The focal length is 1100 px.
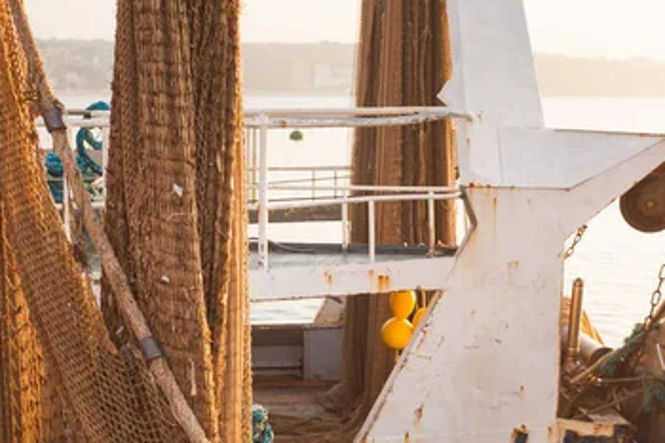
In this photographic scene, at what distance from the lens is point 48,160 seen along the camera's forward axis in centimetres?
807

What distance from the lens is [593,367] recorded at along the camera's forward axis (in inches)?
295

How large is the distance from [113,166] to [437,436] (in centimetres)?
383

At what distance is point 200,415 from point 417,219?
17.4 feet

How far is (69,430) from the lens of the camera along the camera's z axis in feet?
11.1

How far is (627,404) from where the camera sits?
302 inches

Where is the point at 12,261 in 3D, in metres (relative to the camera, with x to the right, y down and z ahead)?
(-1.06, 0.13, 3.64)

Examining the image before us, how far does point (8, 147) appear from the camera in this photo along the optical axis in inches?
134

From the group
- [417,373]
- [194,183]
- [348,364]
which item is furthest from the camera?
[348,364]

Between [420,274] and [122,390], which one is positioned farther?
[420,274]

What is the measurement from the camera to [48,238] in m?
3.32

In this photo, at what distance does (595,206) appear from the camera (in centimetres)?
669

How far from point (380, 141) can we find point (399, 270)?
1.85 metres

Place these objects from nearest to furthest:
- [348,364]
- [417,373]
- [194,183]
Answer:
1. [194,183]
2. [417,373]
3. [348,364]

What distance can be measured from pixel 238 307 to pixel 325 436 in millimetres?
3899

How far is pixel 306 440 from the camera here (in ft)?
23.1

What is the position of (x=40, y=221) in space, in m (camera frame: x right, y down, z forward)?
(-0.89, 0.00, 3.35)

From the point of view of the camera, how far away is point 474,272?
21.6 ft

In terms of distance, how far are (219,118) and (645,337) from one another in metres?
5.30

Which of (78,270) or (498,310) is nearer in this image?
(78,270)

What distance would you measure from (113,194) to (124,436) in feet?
2.36

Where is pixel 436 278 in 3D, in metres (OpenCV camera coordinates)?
(0.61, 0.34, 6.57)

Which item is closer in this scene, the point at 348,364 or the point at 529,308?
the point at 529,308
